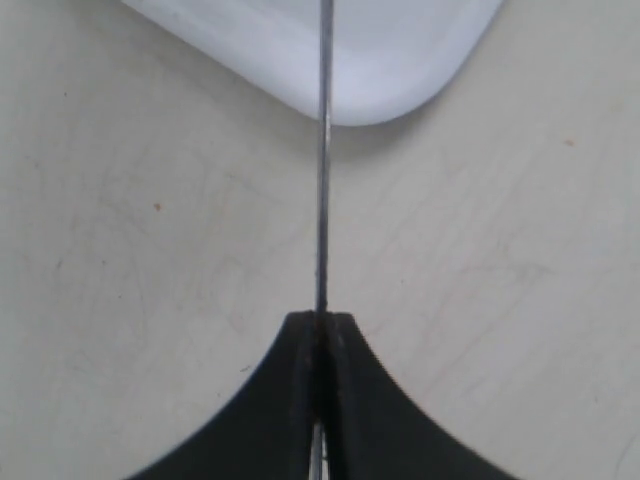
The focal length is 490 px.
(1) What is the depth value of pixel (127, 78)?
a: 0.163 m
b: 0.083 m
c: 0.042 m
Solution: a
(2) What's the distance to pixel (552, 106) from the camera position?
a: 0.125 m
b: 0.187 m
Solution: a
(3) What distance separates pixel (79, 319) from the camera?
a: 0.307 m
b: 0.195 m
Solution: b
